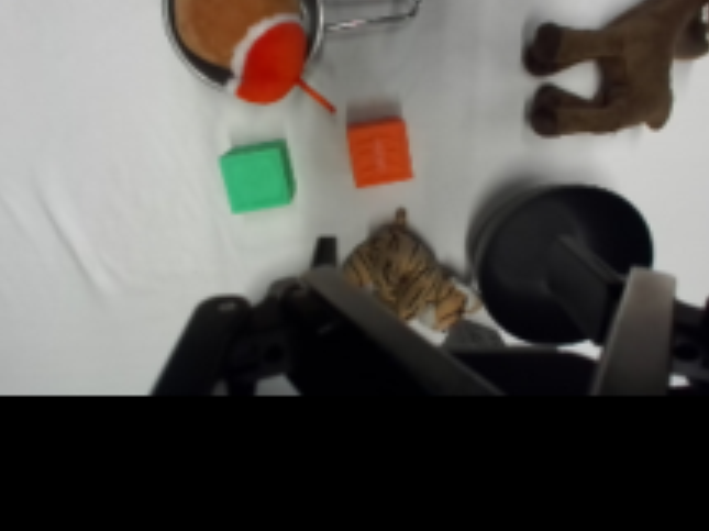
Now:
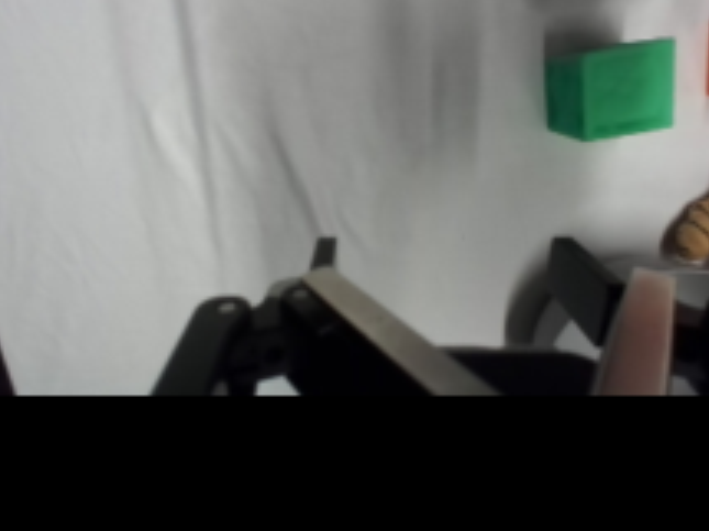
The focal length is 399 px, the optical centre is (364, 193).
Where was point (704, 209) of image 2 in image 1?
[360, 254]
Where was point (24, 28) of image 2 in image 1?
out of view
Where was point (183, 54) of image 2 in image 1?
out of view
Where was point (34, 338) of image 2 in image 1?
out of view
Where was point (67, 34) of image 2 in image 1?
out of view
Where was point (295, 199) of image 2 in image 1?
[64, 248]
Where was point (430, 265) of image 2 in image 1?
[175, 294]
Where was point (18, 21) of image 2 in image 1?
out of view
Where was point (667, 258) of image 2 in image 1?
hidden
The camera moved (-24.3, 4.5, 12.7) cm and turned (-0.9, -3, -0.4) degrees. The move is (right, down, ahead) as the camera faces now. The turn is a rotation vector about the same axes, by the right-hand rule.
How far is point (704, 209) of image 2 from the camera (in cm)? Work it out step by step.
Match in image 1: (360, 254)
Lens distortion: small
Without the rotation = (360, 254) rotated by (0.9, 3, 0.4) degrees = (380, 248)
Shift in x = 380 - 704 = -324 px
Pixels from centre = 380 - 364 = 16 px
Depth = (focal length * move right - pixels from centre * move ahead) / shift = (399 * (-24.3) - 16 * 12.7) / (-324) = (-9695.7 - 203.2) / (-324) = -9898.9 / (-324) = 30.6 cm
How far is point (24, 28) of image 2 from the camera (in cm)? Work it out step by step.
Match in image 1: out of view, so can't triangulate
Depth by eye ≈ 28.5 cm
